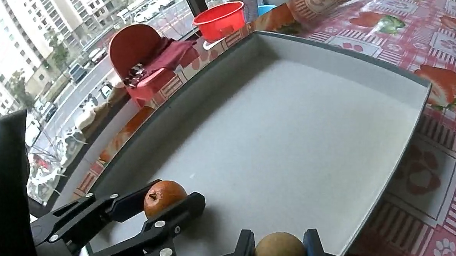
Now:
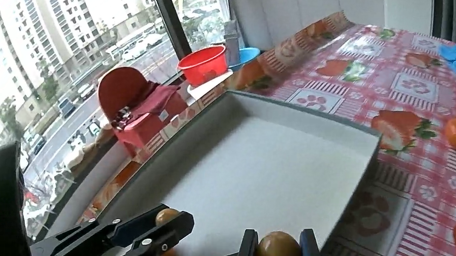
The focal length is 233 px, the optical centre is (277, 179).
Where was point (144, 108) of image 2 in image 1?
[158, 64]
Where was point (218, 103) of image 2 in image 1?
[243, 44]
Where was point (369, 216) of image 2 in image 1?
[419, 172]
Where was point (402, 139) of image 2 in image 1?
[446, 96]
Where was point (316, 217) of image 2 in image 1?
[360, 169]
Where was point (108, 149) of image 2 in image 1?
[120, 108]
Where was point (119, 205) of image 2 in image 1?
[129, 155]
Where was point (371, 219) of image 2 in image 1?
[420, 175]
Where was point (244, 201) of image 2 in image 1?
[276, 147]
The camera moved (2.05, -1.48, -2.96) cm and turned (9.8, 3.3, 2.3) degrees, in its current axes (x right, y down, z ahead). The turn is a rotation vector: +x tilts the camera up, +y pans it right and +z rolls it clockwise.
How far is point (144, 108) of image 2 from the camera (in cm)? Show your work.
In image 1: (158, 64)
Lens distortion: too large to triangulate
Depth by eye ≈ 100.0 cm
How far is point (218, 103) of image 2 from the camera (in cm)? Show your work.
In image 1: (243, 44)
Lens distortion: too large to triangulate
Depth by eye ≈ 29.6 cm
